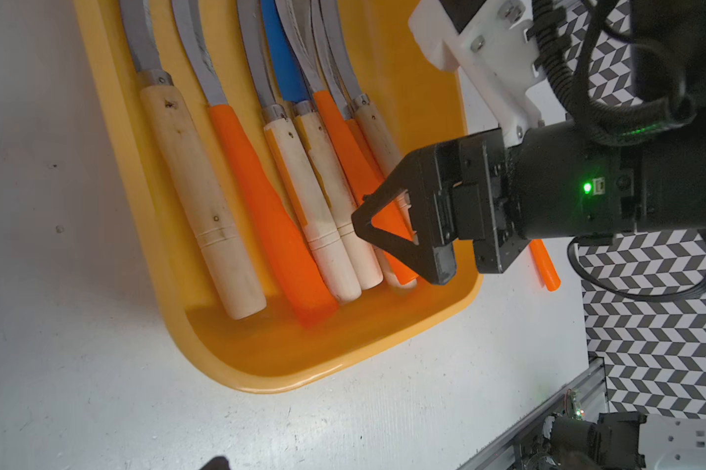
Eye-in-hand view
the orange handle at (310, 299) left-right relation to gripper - Left
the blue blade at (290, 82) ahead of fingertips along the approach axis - 21.2 cm
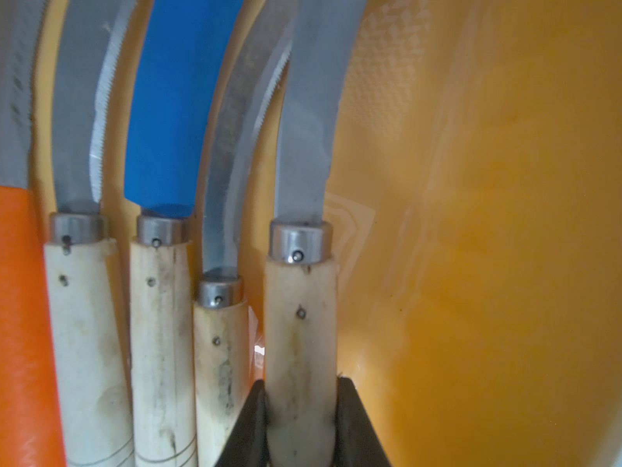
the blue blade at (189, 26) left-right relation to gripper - Left
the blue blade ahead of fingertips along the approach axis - 3.3 cm
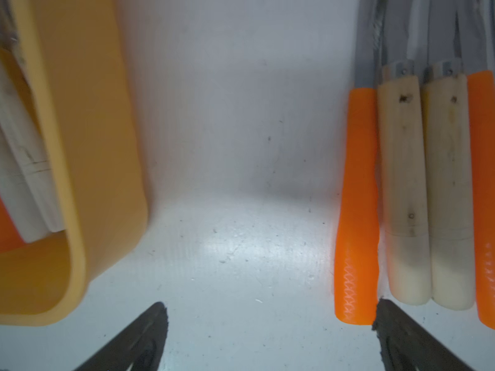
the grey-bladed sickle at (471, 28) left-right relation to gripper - Right
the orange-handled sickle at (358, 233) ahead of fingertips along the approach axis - 4.3 cm
